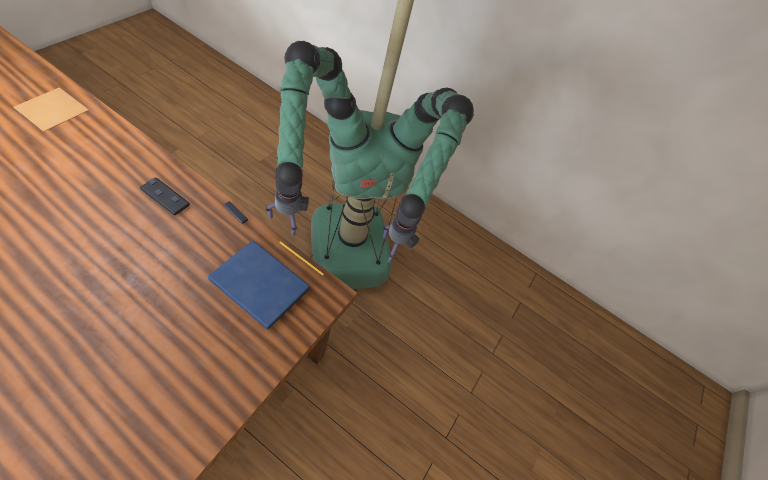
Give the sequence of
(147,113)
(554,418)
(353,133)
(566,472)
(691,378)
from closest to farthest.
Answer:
(353,133) < (566,472) < (554,418) < (691,378) < (147,113)

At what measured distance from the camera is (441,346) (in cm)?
236.7

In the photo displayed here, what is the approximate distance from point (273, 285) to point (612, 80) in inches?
67.65

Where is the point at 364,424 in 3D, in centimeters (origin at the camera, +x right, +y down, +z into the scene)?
(-9.7, 92.0, 206.1)

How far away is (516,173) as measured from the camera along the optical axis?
8.098 ft

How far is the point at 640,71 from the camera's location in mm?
1774

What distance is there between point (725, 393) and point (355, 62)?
310.8 cm

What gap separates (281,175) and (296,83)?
261 millimetres

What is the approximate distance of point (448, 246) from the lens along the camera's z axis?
2766mm

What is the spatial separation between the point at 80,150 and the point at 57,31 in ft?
6.922

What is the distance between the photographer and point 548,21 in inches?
73.07

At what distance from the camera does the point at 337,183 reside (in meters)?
1.830

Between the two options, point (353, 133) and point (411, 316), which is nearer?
point (353, 133)

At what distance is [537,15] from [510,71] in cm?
28.6

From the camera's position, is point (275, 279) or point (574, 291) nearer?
point (275, 279)

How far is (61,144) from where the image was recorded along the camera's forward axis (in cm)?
170.8

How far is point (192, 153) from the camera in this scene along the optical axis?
2.771 metres

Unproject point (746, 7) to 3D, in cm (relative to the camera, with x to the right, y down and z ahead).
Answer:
(128.6, -82.5, 146.6)

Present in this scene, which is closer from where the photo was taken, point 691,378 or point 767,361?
point 767,361

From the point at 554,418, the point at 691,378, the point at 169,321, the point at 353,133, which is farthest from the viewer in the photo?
the point at 691,378

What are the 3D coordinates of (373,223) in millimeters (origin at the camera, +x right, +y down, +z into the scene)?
(-64, -100, 2500)

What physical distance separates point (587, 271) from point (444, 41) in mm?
1646

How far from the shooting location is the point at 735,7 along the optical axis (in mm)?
1482
